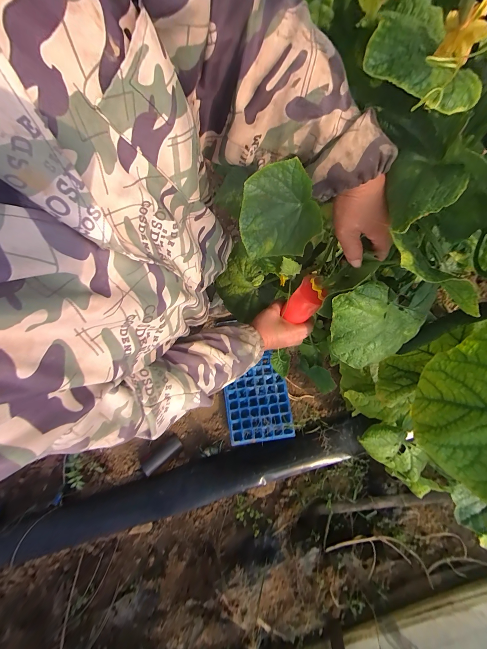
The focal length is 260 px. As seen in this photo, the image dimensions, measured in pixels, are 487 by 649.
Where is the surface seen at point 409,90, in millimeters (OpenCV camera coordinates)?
(147, -206, 225)

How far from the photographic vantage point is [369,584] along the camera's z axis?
36.38 inches

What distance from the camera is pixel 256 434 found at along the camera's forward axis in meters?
1.092

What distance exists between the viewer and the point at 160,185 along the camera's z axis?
22.9cm

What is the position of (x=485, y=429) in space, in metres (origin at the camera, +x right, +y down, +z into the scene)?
(0.346, 0.151, 0.365)

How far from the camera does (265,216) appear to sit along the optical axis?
0.314 m

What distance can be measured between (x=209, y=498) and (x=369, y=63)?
1245 mm

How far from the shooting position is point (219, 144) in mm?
317

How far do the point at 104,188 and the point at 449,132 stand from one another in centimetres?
32.3

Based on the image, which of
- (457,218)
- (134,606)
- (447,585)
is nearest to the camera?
(457,218)

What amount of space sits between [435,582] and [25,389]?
4.591ft

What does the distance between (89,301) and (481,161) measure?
1.134ft

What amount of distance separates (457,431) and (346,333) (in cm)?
22.1

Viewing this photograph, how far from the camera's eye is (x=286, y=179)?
276 millimetres

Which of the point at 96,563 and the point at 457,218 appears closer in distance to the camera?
the point at 457,218

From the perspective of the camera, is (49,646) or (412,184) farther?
(49,646)

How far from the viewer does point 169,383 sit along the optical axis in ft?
1.032

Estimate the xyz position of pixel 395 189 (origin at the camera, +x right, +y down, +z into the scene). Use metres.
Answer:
(0.161, -0.143, 0.269)

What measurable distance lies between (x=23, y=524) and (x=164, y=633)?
0.670m

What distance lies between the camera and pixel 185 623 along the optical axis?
907mm

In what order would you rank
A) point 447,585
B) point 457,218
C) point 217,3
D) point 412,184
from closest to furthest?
point 217,3 → point 412,184 → point 457,218 → point 447,585

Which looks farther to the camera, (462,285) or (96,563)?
(96,563)

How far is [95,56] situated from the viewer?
153mm
